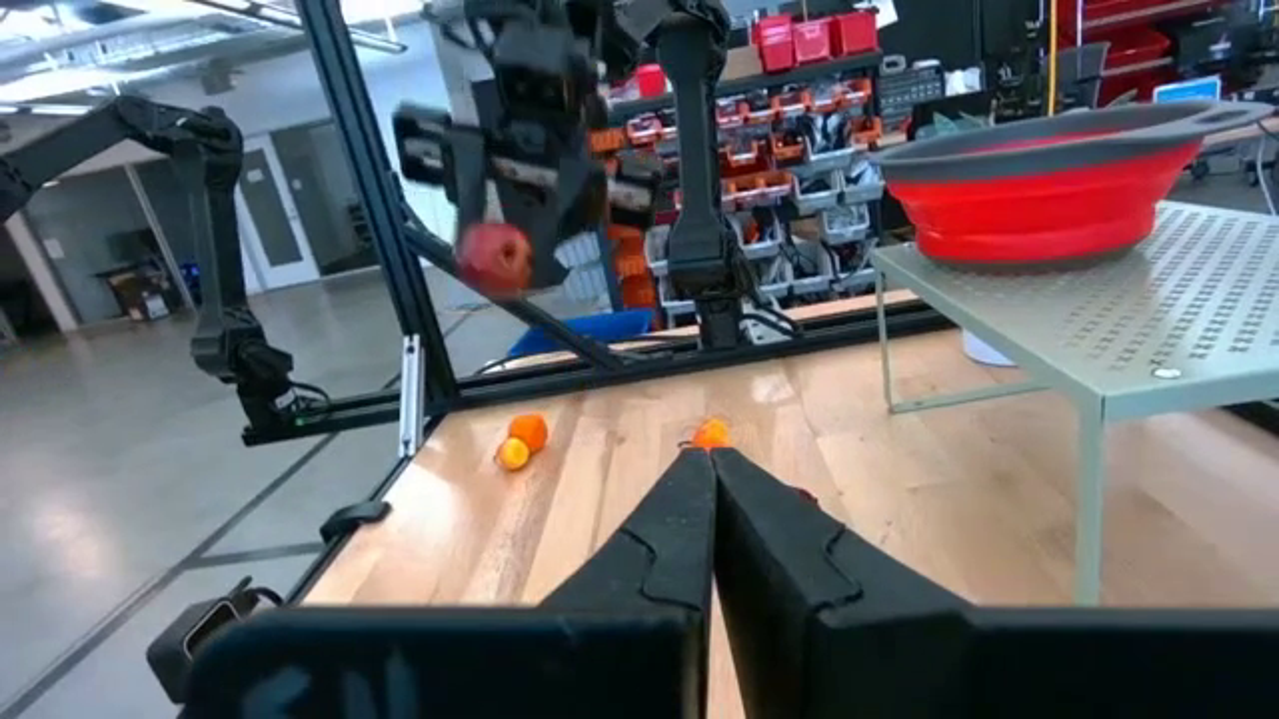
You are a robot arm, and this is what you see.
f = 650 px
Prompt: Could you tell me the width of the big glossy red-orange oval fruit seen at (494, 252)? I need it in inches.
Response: Approximately 1.8 in.

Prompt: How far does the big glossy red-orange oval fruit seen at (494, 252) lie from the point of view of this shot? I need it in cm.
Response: Estimated at 40.0 cm.

